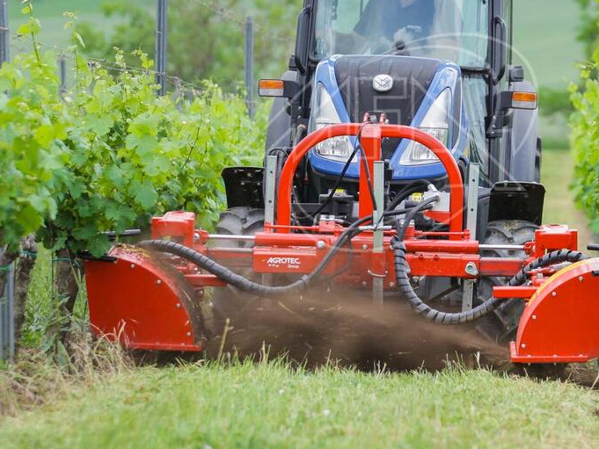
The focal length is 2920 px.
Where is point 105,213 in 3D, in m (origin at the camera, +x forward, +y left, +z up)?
(15.54, 1.03, 0.06)

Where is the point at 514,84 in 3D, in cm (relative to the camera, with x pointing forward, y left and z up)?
(1881, -139, 90)

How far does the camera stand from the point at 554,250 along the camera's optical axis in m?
15.8

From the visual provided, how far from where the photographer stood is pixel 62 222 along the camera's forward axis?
15257 millimetres

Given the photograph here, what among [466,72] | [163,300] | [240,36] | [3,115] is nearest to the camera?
[3,115]

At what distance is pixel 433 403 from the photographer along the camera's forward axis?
13.0 meters

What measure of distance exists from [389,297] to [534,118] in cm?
425

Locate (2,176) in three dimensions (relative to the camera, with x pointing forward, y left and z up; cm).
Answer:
(1240, 126, 21)

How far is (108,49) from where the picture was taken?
68.1 m

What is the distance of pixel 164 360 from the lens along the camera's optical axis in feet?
52.2

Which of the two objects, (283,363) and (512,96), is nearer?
(283,363)

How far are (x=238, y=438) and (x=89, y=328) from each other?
444 centimetres

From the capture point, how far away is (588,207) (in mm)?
20104

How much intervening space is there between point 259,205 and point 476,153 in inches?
55.1

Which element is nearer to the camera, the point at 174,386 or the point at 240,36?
the point at 174,386

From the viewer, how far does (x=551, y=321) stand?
14.5 m

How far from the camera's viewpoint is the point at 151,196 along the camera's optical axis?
1594 cm

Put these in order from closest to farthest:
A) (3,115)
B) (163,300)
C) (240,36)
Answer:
(3,115), (163,300), (240,36)

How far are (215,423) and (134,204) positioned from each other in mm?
4963

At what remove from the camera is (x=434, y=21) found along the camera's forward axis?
18.0 m

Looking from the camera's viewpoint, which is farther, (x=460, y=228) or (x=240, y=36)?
(x=240, y=36)

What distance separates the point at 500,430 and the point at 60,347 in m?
3.34

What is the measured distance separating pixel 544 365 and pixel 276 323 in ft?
5.55
